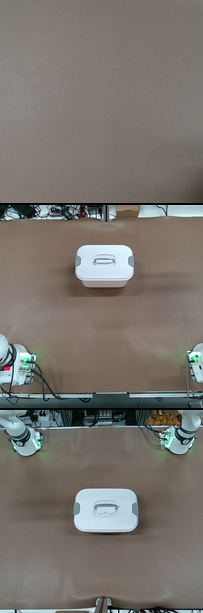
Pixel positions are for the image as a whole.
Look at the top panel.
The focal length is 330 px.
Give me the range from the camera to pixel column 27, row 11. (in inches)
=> It's 23.2 in away.
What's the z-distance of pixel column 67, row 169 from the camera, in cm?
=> It's about 57.3 cm away.
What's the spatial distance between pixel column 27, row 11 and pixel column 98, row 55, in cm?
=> The distance is about 14.8 cm.
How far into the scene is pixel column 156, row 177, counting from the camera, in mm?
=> Maybe 578 mm.
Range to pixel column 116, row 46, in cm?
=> Maybe 59.0 cm.
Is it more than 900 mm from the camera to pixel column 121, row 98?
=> no
